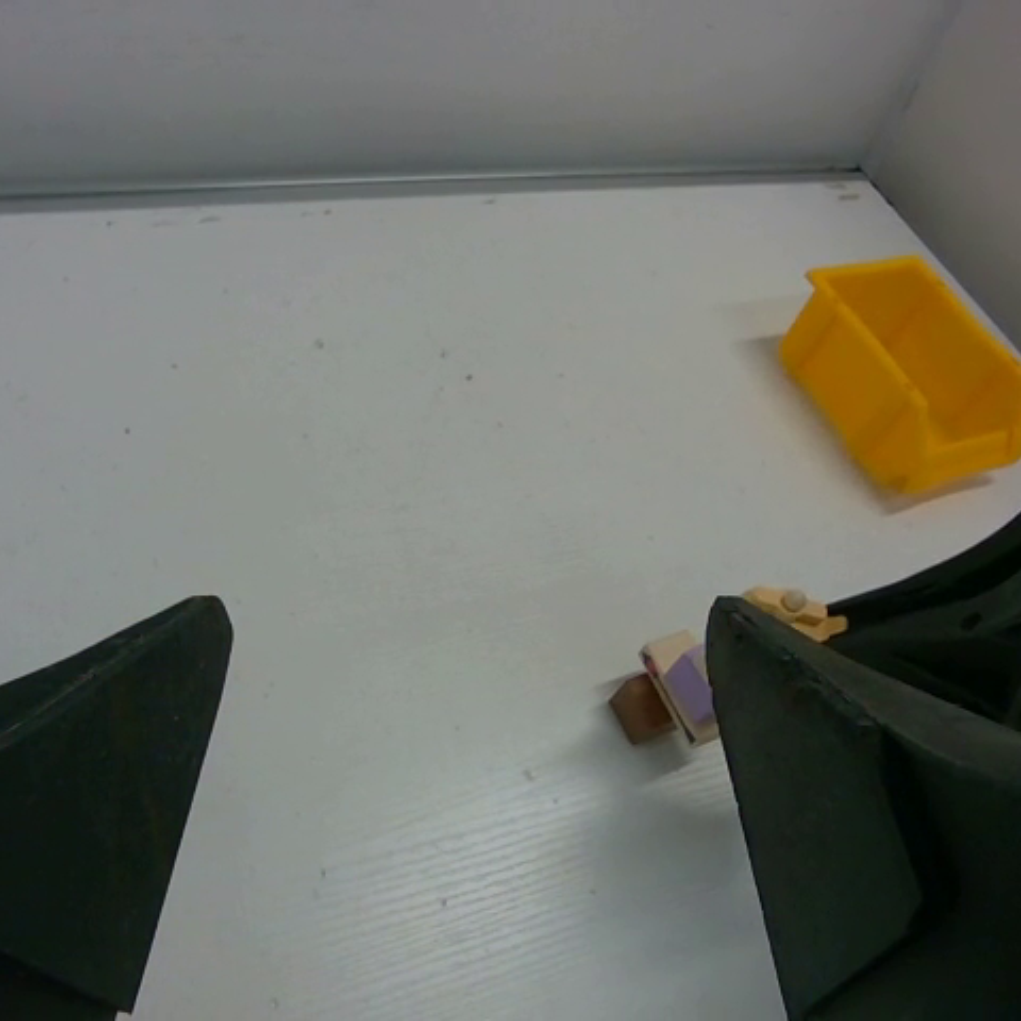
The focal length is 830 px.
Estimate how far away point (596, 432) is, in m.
0.583
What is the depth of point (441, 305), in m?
0.624
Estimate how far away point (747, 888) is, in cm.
42.5
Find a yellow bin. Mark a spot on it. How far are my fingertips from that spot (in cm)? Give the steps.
Where the fingertips would meet: pixel (462, 613), depth ≈ 14.9 cm
Yellow bin: pixel (902, 383), depth ≈ 56.8 cm
Ahead = object depth - fingertip depth = 56.8 - 14.9 = 41.9 cm
Right of the fingertips ≈ 28.6 cm
Down from the fingertips ≈ -11.1 cm
Straight-line distance = √(ahead² + right² + down²) = √(41.9² + 28.6² + (-11.1)²) = 51.9 cm
